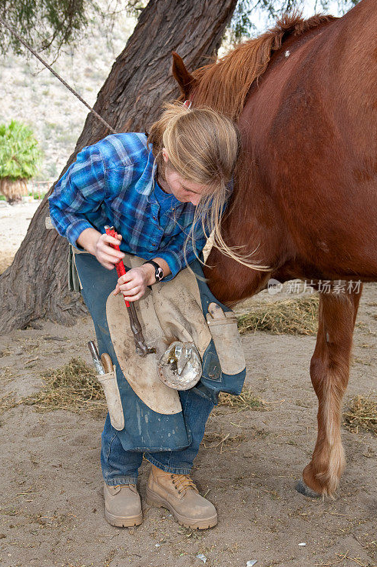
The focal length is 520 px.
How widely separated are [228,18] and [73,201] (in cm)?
244

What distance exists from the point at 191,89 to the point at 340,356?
116 cm

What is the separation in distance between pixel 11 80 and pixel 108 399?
38.8 m

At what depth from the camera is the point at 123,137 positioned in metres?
1.66

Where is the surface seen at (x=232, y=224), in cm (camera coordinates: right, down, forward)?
(14, -19, 167)

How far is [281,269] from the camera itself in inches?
68.6

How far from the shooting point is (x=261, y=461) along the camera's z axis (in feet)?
7.14

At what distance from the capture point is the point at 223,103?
5.58 feet

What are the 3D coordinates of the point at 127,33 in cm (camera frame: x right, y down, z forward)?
(-514, -2088, 4394)

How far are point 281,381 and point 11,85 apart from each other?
1486 inches

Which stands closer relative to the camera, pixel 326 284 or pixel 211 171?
pixel 211 171

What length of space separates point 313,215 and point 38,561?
1.31 meters

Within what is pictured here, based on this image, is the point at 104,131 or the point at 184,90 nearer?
the point at 184,90

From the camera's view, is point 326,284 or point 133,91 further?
point 133,91

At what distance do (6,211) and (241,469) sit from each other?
12.5 metres

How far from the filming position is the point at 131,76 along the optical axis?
3.65 meters

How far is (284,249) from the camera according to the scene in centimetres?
162

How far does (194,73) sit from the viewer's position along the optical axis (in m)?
1.83

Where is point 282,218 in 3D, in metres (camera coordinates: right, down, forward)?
(0.28, -0.19, 1.55)

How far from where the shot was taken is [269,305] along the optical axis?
4286 millimetres

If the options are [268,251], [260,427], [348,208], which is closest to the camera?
[348,208]

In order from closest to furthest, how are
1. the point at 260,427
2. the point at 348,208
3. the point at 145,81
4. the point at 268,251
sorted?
the point at 348,208, the point at 268,251, the point at 260,427, the point at 145,81

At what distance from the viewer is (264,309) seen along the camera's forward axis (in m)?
4.18
